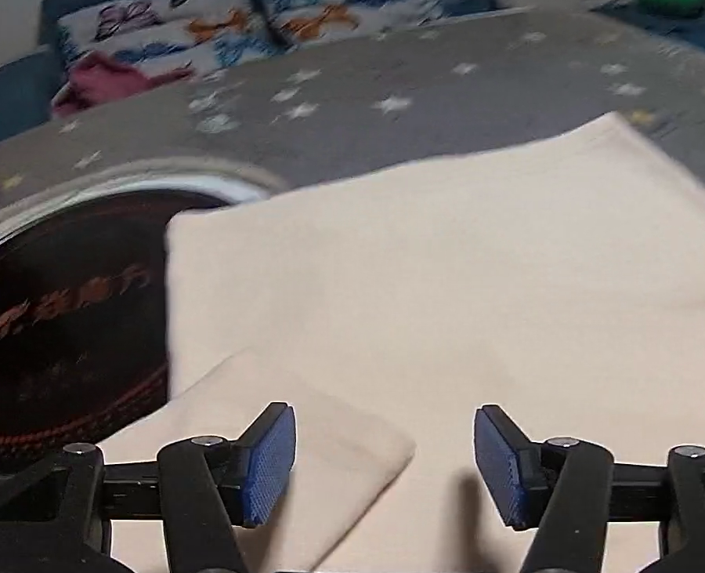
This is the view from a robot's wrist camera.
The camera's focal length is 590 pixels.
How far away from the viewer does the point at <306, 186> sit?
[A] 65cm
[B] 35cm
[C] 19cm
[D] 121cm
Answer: B
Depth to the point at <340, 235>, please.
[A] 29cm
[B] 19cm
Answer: A
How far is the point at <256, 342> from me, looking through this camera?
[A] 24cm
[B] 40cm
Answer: A
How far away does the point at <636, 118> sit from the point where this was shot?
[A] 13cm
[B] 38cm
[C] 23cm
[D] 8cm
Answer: B
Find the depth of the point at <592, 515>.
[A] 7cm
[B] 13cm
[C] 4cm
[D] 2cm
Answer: A
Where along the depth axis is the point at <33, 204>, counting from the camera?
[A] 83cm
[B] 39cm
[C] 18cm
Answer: B
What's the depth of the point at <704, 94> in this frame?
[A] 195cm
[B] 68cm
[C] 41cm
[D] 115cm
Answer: C
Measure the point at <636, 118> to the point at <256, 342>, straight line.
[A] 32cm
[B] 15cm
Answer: A
